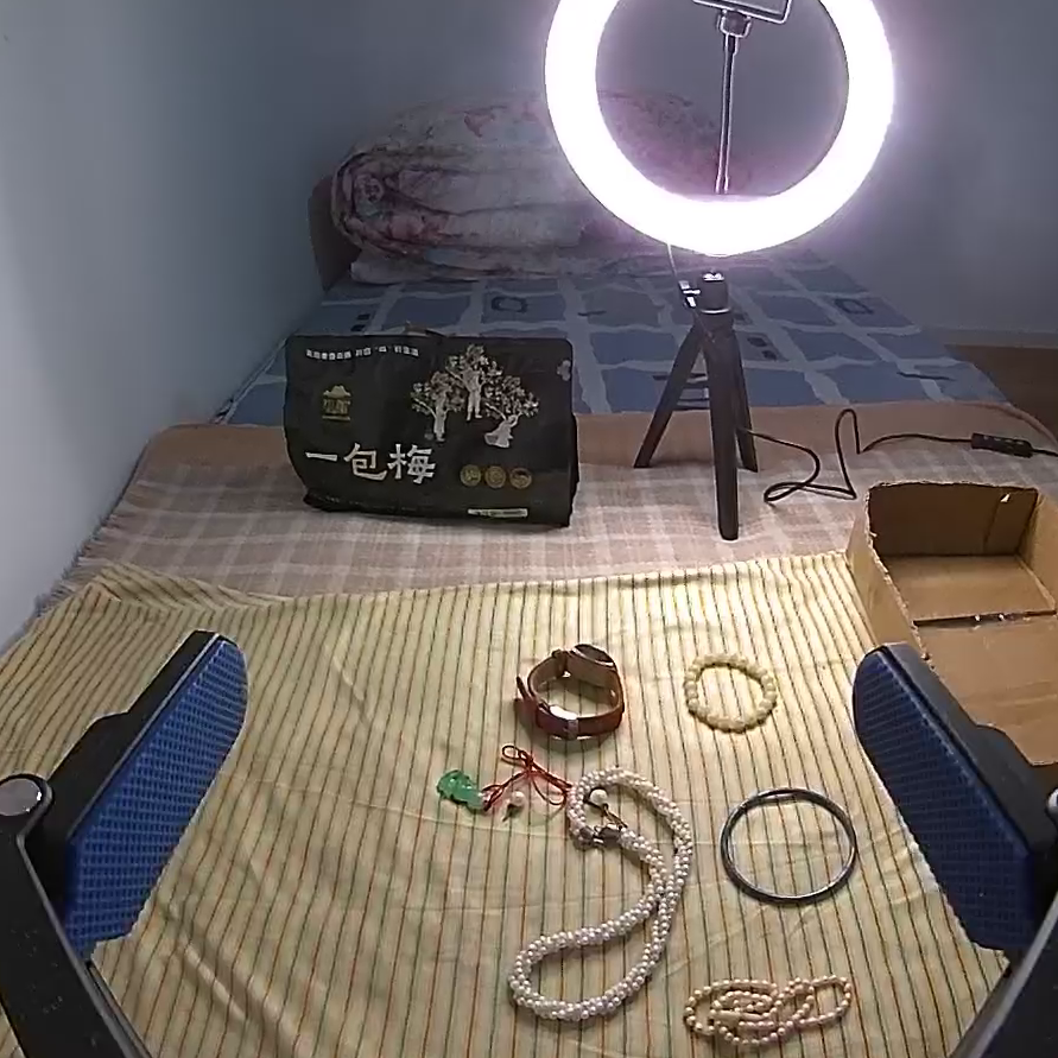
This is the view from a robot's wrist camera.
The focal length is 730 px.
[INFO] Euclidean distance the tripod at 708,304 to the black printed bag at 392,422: 10.3 inches
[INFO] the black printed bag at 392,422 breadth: 5.6 inches
